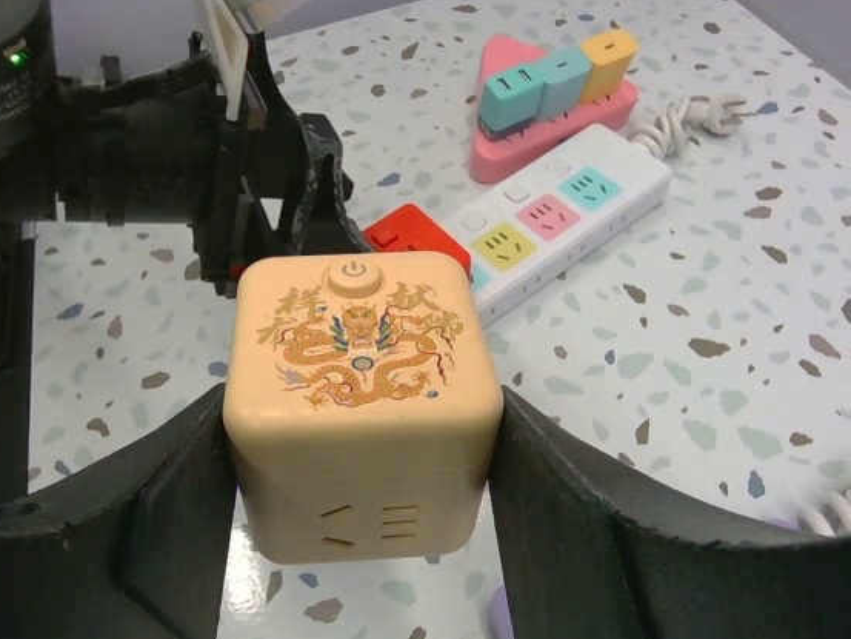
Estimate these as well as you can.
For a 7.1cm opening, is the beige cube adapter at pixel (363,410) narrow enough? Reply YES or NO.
YES
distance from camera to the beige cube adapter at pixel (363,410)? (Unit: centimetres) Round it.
The beige cube adapter at pixel (363,410) sits 11cm from the camera.
